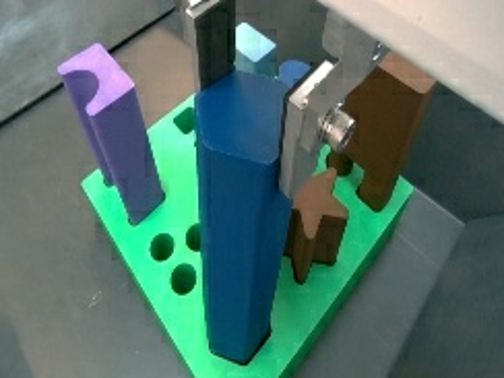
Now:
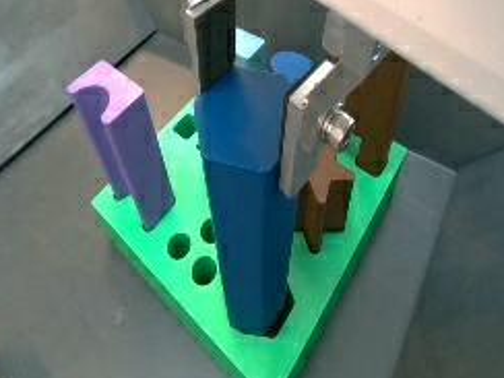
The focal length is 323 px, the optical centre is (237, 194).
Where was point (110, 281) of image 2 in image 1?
[93, 262]
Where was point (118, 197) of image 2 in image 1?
[108, 183]
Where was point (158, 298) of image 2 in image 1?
[137, 290]
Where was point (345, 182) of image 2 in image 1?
[339, 219]
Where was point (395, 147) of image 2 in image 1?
[401, 183]
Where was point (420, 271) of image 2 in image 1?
[408, 323]
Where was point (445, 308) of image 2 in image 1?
[426, 373]
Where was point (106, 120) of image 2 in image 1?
[91, 112]
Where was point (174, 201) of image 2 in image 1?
[164, 198]
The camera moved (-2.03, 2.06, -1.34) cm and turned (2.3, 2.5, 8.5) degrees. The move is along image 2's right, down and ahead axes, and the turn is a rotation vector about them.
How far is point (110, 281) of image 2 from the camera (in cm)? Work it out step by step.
Match in image 1: (93, 262)
Lens distortion: small, but non-square pixels can throw off triangulation
Depth ≈ 34.1 cm
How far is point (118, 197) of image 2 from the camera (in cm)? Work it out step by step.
Match in image 1: (108, 183)
Lens distortion: small
Corrected for the turn = (108, 183) rotated by (-2.3, -2.5, -8.5) degrees = (92, 216)
Shift in x = 92 - 118 = -26 px
Pixels from centre = 92 - 237 = -145 px
Depth = (focal length × move right - pixels from centre × move ahead) / shift = (323 × (-2.03) - (-145) × (-1.34)) / (-26) = (-655.69 - 194.3) / (-26) = -849.99 / (-26) = 32.7 cm
